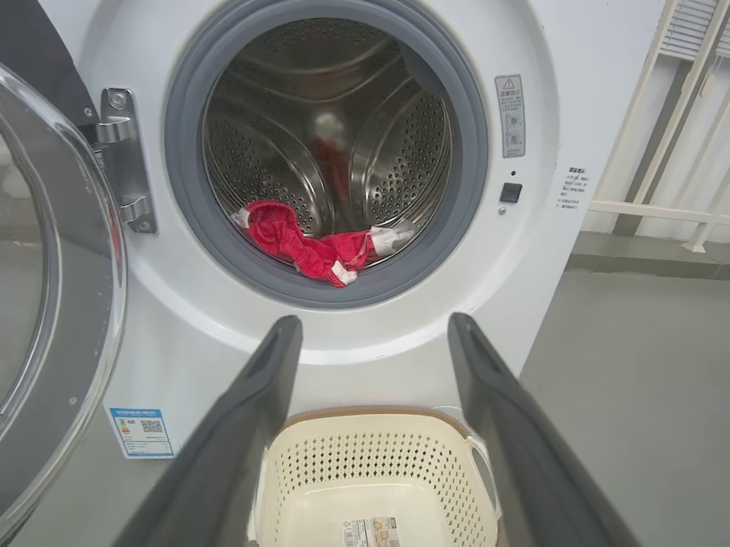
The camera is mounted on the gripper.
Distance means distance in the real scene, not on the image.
| pixel (512, 246)–pixel (196, 270) distance | 36.9 centimeters |
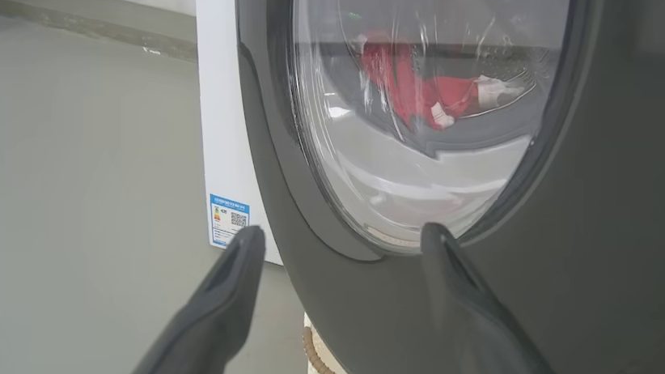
| pixel (180, 193)–pixel (42, 164) distance | 24.2 centimeters |
